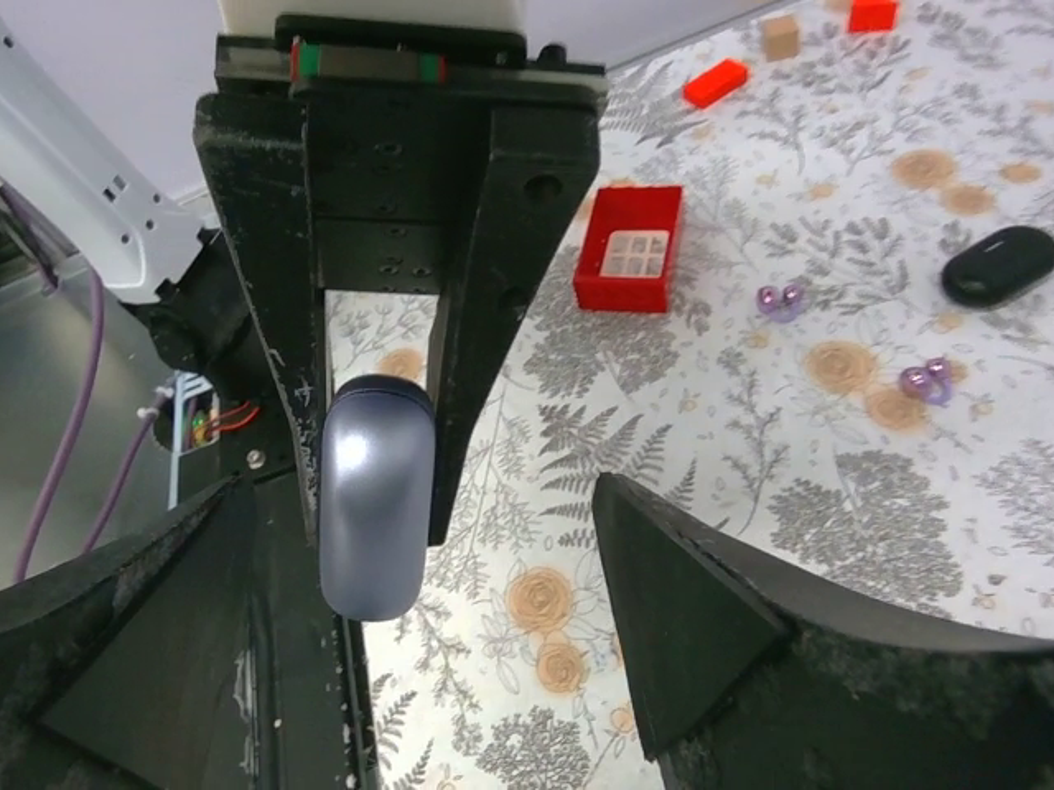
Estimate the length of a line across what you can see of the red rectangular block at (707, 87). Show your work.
Real span ≈ 5.6 cm
Edge pixels: (688, 100), (744, 65)
Span in the image = sqrt((744 - 688)^2 + (100 - 65)^2) = 66 px
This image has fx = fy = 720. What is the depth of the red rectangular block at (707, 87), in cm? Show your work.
Depth = focal length * real span / span in the image = 720 * 5.6 / 66 = 61.1 cm
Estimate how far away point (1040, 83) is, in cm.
51.1
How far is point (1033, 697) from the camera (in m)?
0.045
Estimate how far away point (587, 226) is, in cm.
57.9
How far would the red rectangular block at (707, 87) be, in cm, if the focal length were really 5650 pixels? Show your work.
Depth = focal length * real span / span in the image = 5650 * 5.6 / 66 = 479.4 cm
